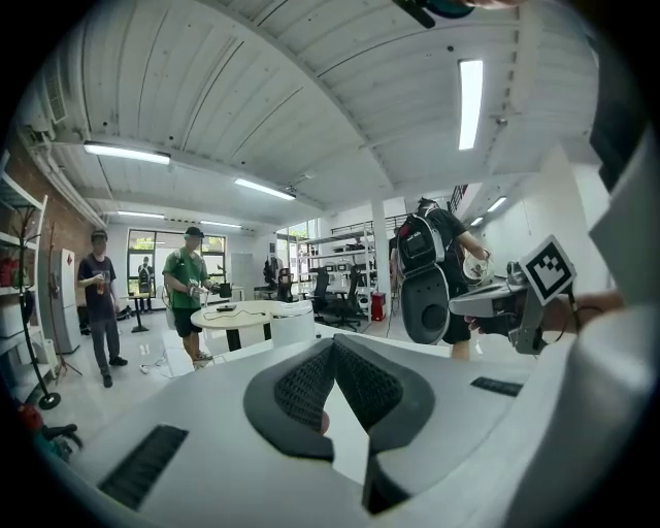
(1) Can you tell how far the spot at pixel (x=353, y=193) is from the camera? Tell me briefly.
Solution: 3.33m from the camera.
(2) Looking from the camera, how much further away is the spot at pixel (x=378, y=266) than the spot at pixel (x=355, y=170)? Tell me briefly.
Solution: Looks like 0.66m.
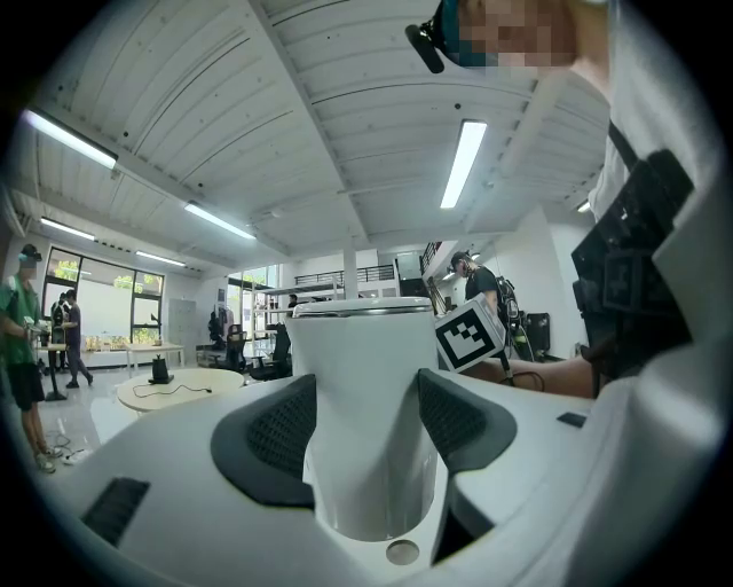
(3) Can you tell how far the spot at pixel (x=505, y=156) is from the camera? Tell me briefly.
Solution: 1.31m from the camera.
(4) Looking from the camera, how much further away is the spot at pixel (x=278, y=260) than the spot at pixel (x=435, y=157)? Tell me briefly.
Solution: Looks like 2.17m.
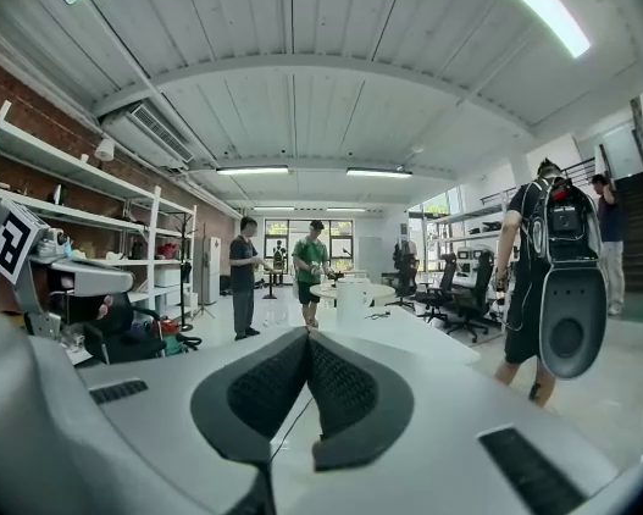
(5) Can you tell how far the spot at pixel (x=289, y=156) is from the camera? Tell me briefly.
Solution: 2.76m from the camera.
(6) Looking from the camera, how much further away is the spot at pixel (x=460, y=183) than the spot at pixel (x=353, y=140)? Tell me briefly.
Solution: Looks like 0.75m.
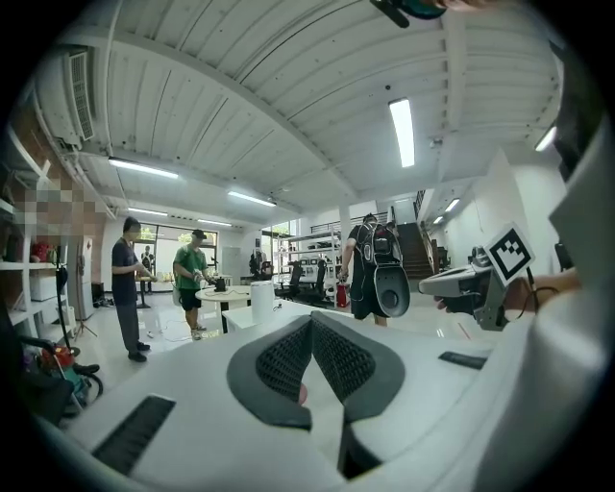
(7) Can you tell how far the spot at pixel (x=415, y=185) is from the camera? Tell me briefly.
Solution: 2.66m from the camera.
